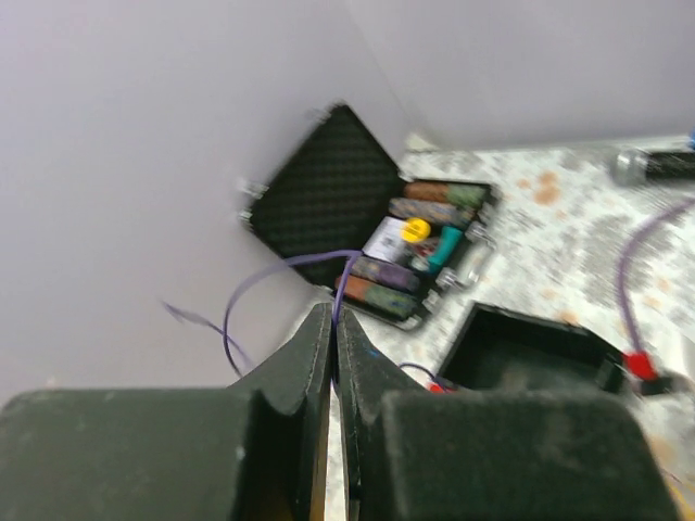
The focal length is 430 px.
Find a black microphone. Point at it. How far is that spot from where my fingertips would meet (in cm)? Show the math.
Where the fingertips would meet: at (335, 316), depth ~ 14.9 cm
Black microphone: at (635, 167), depth ~ 59.2 cm
Ahead = object depth - fingertip depth = 59.2 - 14.9 = 44.3 cm
Right of the fingertips ~ 41.9 cm
Down from the fingertips ~ -15.4 cm
Distance = sqrt(ahead**2 + right**2 + down**2) = sqrt(44.3**2 + 41.9**2 + (-15.4)**2) = 62.9 cm
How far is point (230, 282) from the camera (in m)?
0.742
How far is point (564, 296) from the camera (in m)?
0.573
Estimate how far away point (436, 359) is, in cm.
62.3
